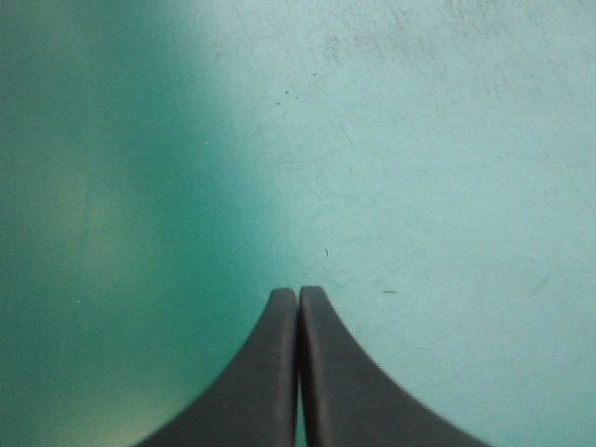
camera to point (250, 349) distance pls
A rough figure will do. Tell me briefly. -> Close to 3 inches.
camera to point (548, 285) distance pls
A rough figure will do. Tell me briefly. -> Close to 12 inches.
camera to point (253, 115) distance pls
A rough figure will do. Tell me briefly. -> Close to 15 inches.
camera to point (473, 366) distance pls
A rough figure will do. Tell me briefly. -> Close to 11 inches.
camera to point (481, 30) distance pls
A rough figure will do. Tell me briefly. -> Close to 16 inches.
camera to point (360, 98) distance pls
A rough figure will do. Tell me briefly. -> Close to 15 inches.
